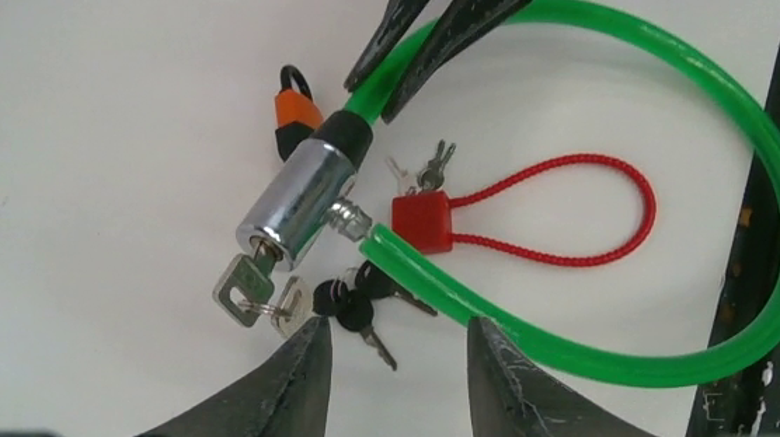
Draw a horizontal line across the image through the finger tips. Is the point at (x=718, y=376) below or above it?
below
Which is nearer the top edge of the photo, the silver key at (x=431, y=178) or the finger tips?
the silver key at (x=431, y=178)
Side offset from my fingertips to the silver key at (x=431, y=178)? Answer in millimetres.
17 to the right
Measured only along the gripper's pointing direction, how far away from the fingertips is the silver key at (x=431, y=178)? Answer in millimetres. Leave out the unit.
178
